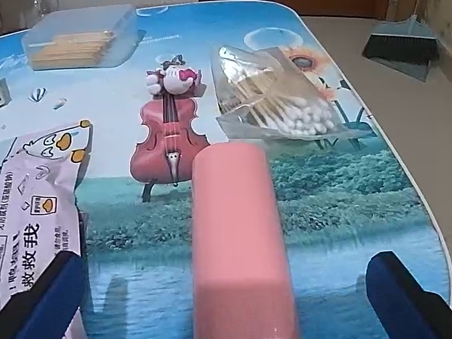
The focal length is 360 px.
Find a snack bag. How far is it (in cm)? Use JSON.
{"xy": [22, 215], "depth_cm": 14.9}
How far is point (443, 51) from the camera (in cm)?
121.6
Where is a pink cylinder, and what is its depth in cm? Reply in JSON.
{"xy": [242, 290], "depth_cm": 10.7}
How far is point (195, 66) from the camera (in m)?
0.26
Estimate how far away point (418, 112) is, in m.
1.08
